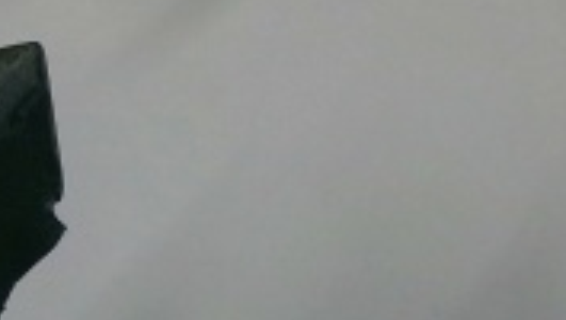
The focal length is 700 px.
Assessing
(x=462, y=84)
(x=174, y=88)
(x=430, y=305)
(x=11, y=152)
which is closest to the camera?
(x=11, y=152)

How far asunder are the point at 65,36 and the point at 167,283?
115mm

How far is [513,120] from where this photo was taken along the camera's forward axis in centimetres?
18.2

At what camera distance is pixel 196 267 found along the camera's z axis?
17.1 cm

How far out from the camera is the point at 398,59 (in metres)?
0.20

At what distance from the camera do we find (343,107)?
0.20 m

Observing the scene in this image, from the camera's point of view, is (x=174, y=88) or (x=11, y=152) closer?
(x=11, y=152)

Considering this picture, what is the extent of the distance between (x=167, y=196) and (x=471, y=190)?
0.258 feet

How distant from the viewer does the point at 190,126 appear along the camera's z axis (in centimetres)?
20.3

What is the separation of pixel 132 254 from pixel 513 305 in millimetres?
91

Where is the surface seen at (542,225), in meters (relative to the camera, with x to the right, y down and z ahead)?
(0.060, 0.015, 0.160)

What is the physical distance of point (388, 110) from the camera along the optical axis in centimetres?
19.2

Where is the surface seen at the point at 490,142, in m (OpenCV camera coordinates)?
(0.054, -0.005, 0.179)

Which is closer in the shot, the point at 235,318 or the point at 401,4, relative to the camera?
the point at 235,318

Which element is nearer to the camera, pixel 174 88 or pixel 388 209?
pixel 388 209

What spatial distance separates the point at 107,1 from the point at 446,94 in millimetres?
133

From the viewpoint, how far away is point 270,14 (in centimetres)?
23.0

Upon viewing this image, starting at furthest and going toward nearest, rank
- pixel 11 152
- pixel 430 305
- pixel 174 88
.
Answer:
pixel 174 88, pixel 430 305, pixel 11 152

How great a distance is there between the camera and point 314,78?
0.676 ft

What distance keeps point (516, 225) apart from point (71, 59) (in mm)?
153

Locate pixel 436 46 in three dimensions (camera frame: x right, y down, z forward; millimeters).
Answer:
(46, -34, 206)

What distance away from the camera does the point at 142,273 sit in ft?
0.56

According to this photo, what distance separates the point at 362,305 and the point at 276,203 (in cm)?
3.7
